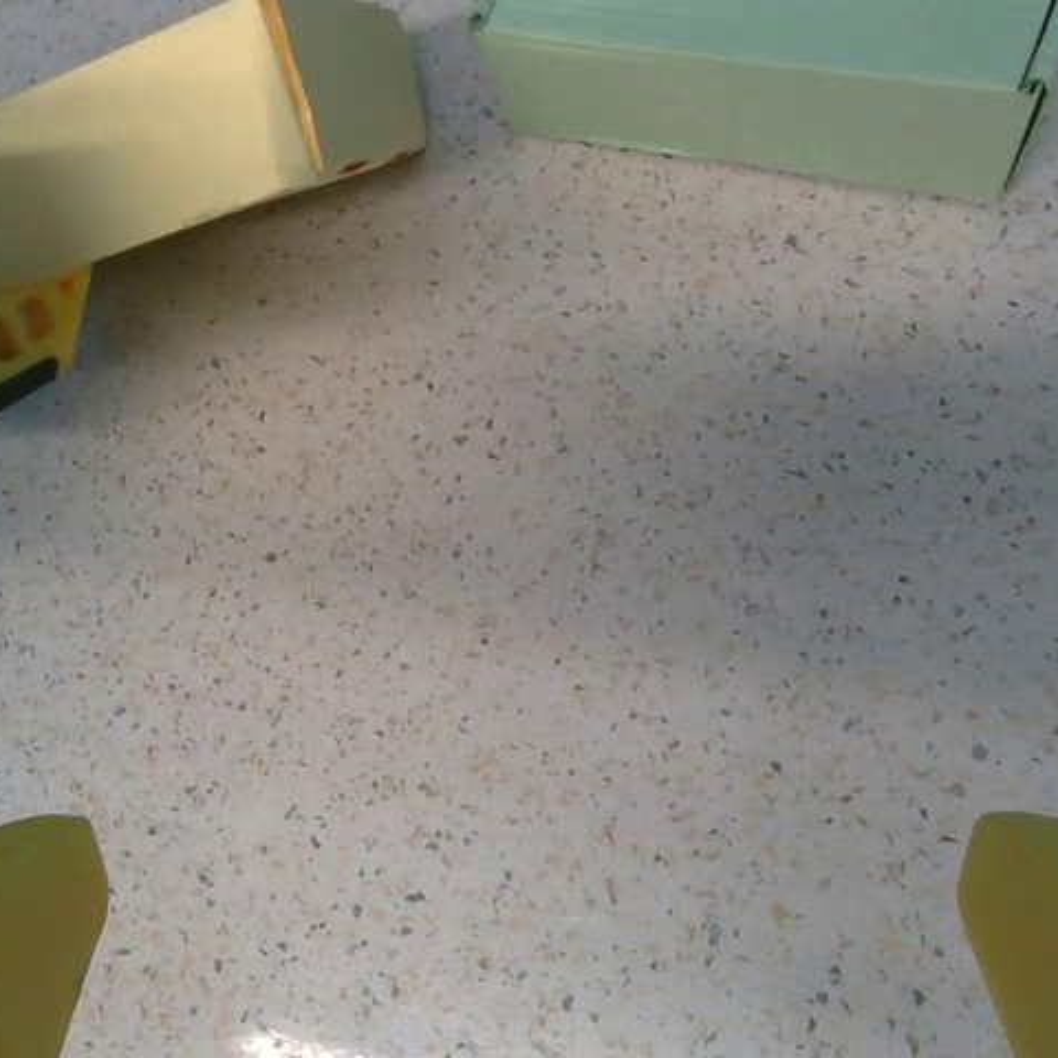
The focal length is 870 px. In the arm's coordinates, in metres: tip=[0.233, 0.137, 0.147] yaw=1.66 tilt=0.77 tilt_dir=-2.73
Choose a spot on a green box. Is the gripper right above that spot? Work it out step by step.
Green box: at (757, 100)
Where the gripper would land: (683, 805)
Error right in the picture: about 0.034 m
Error up in the picture: about 0.179 m
Picture right, in the arm's axes = (cos(yaw), sin(yaw)) = (cos(1.66), sin(1.66)) = (-0.089, 0.996)
Picture up, in the arm's axes = (-sin(yaw), cos(yaw)) = (-0.996, -0.089)
Move = error right * picture right + error up * picture up = 0.034 * (-0.089, 0.996) + 0.179 * (-0.996, -0.089) = (-0.181, 0.018) m
Goal = tip + move = (0.233, 0.137) + (-0.181, 0.018) = (0.052, 0.155) m
Distance to move = sqrt((-0.181)^2 + 0.018^2) = 0.182 m
Lined up (within 0.02 m)? 0.182 >= 0.02, so no
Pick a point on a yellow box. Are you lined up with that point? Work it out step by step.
Yellow box: at (139, 142)
Where the gripper would land: (683, 805)
Error right in the picture: about -0.108 m
Error up in the picture: about 0.153 m
Picture right, in the arm's axes = (cos(yaw), sin(yaw)) = (cos(1.66), sin(1.66)) = (-0.089, 0.996)
Picture up, in the arm's axes = (-sin(yaw), cos(yaw)) = (-0.996, -0.089)
Move = error right * picture right + error up * picture up = -0.108 * (-0.089, 0.996) + 0.153 * (-0.996, -0.089) = (-0.143, -0.121) m
Goal = tip + move = (0.233, 0.137) + (-0.143, -0.121) = (0.090, 0.016) m
Distance to move = sqrt((-0.143)^2 + (-0.121)^2) = 0.187 m
Lined up (within 0.02 m)? 0.187 >= 0.02, so no
